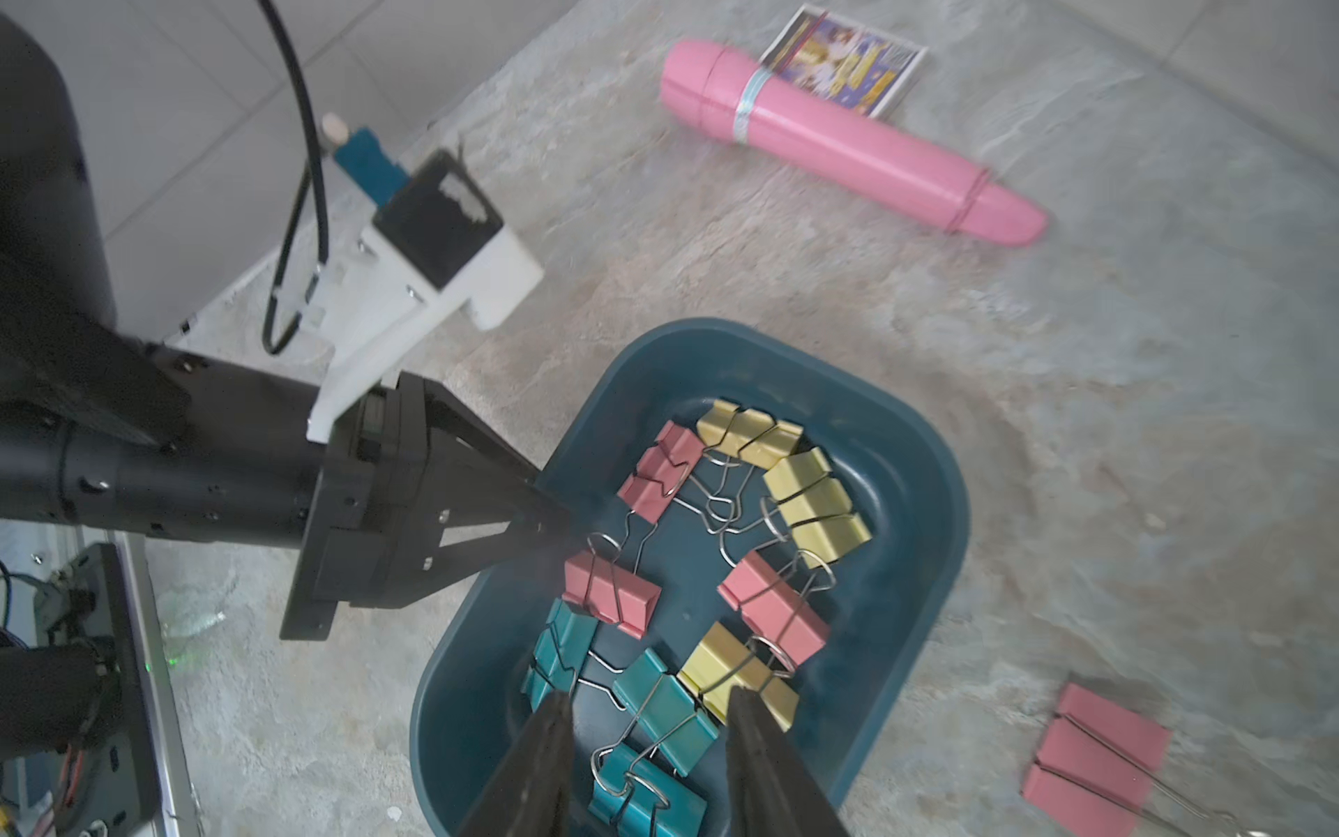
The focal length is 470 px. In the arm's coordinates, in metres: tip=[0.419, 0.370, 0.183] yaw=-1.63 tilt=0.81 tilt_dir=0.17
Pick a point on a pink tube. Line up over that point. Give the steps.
Pink tube: pixel (899, 169)
Going straight down, the gripper lands at: (717, 653)
Gap right in the image: about 0.108 m
Gap up in the image: about 0.232 m
Image right, in the arm's axes = (cos(yaw), sin(yaw)) = (cos(-1.63), sin(-1.63)) = (-0.059, -0.998)
Image up, in the arm's axes = (-sin(yaw), cos(yaw)) = (0.998, -0.059)
Move = gap right * image right + gap up * image up = 0.108 * (-0.059, -0.998) + 0.232 * (0.998, -0.059) = (0.225, -0.121) m
Target = tip + move = (0.419, 0.370) + (0.225, -0.121) = (0.644, 0.249) m
Distance to move = sqrt(0.225^2 + (-0.121)^2) = 0.255 m
Lined up before moving (within 0.02 m)? 0.255 >= 0.02, so no
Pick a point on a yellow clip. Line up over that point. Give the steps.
Yellow clip: pixel (830, 536)
Going straight down, the gripper lands at: (717, 653)
Gap right in the image: about 0.055 m
Gap up in the image: about 0.049 m
Image right, in the arm's axes = (cos(yaw), sin(yaw)) = (cos(-1.63), sin(-1.63)) = (-0.059, -0.998)
Image up, in the arm's axes = (-sin(yaw), cos(yaw)) = (0.998, -0.059)
Move = gap right * image right + gap up * image up = 0.055 * (-0.059, -0.998) + 0.049 * (0.998, -0.059) = (0.046, -0.058) m
Target = tip + move = (0.419, 0.370) + (0.046, -0.058) = (0.465, 0.312) m
Distance to move = sqrt(0.046^2 + (-0.058)^2) = 0.074 m
Lined up before moving (within 0.02 m)? 0.074 >= 0.02, so no
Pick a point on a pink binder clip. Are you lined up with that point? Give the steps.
Pink binder clip: pixel (671, 457)
Going straight down, the gripper lands at: (717, 653)
Gap right in the image: about -0.021 m
Gap up in the image: about 0.090 m
Image right, in the arm's axes = (cos(yaw), sin(yaw)) = (cos(-1.63), sin(-1.63)) = (-0.059, -0.998)
Image up, in the arm's axes = (-sin(yaw), cos(yaw)) = (0.998, -0.059)
Move = gap right * image right + gap up * image up = -0.021 * (-0.059, -0.998) + 0.090 * (0.998, -0.059) = (0.091, 0.016) m
Target = tip + move = (0.419, 0.370) + (0.091, 0.016) = (0.510, 0.386) m
Distance to move = sqrt(0.091^2 + 0.016^2) = 0.092 m
Lined up (within 0.02 m)? 0.092 >= 0.02, so no
